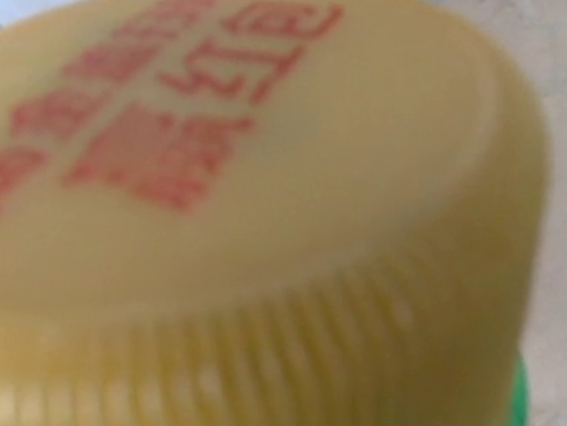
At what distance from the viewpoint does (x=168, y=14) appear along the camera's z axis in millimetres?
70

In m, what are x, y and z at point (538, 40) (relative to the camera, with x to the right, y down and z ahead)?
(0.234, -0.157, 0.561)

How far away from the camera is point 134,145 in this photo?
2.15 inches

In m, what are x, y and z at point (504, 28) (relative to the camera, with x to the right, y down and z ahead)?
(0.216, -0.179, 0.600)

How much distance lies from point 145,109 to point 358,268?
27mm

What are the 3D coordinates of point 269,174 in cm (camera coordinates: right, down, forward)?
(-0.1, -0.3, 5.1)

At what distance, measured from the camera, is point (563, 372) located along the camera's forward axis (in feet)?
1.281

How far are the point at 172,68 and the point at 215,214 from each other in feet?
0.069

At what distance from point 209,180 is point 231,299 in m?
0.012

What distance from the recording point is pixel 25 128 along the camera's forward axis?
2.27 inches

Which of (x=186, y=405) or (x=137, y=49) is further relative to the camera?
(x=137, y=49)

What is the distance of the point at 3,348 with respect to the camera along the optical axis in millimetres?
42

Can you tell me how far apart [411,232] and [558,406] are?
1.296 ft

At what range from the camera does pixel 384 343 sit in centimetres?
4.5

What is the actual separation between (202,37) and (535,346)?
40.8cm

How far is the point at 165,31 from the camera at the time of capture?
68 millimetres

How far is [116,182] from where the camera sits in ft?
0.170

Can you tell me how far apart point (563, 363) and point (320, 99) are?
0.399m

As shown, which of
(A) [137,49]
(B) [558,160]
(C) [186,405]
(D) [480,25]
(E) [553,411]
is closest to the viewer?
(C) [186,405]

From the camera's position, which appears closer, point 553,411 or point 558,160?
point 553,411

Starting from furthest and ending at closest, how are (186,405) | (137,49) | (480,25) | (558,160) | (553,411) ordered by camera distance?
1. (480,25)
2. (558,160)
3. (553,411)
4. (137,49)
5. (186,405)

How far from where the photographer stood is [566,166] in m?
0.472
